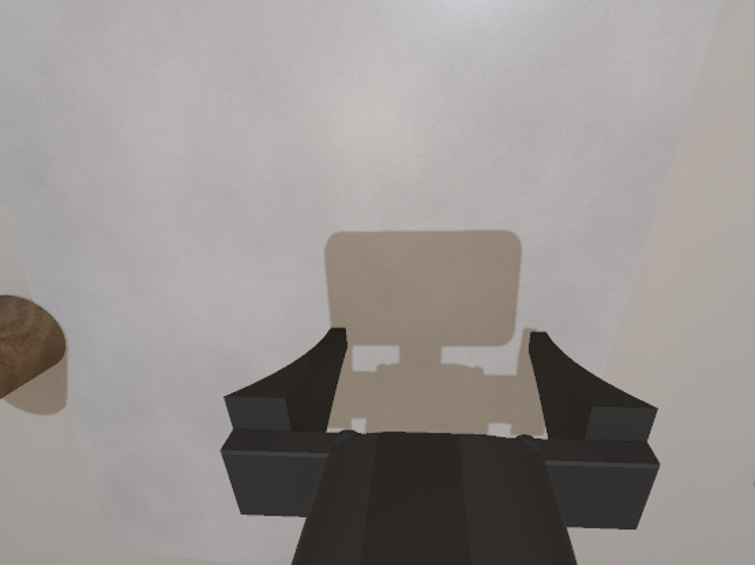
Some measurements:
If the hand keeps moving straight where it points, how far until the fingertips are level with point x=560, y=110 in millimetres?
13 millimetres

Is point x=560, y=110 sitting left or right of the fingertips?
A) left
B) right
B) right

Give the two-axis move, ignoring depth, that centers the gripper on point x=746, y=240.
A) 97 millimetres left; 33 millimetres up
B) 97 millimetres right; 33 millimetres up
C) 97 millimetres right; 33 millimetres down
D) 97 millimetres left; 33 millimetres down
B) 97 millimetres right; 33 millimetres up

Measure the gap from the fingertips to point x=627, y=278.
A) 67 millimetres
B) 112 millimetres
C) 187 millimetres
A) 67 millimetres

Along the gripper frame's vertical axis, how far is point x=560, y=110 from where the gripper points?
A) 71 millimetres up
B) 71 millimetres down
A) 71 millimetres up

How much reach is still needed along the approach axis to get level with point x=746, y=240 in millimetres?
10 millimetres

